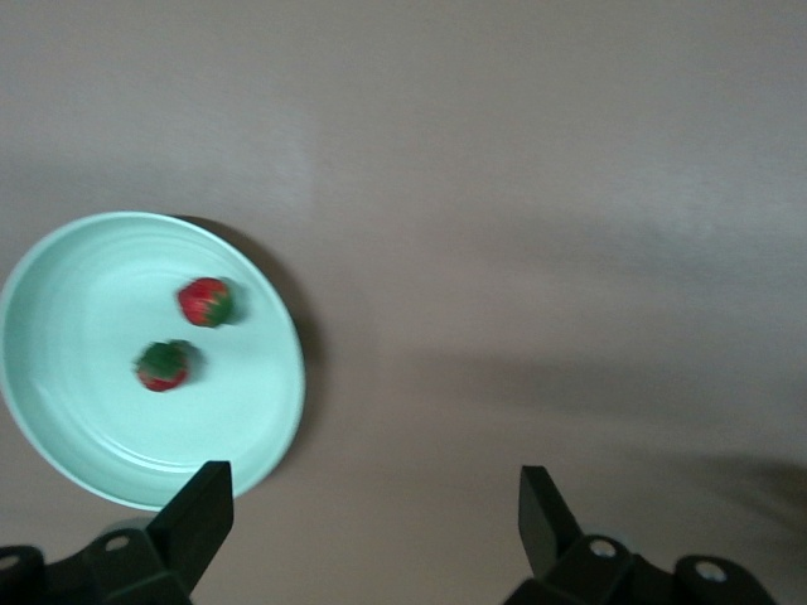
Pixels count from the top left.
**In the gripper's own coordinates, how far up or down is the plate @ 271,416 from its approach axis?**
0.024 m down.

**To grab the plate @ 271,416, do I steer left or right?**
Left.

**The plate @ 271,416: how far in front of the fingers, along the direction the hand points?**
0.157 m.

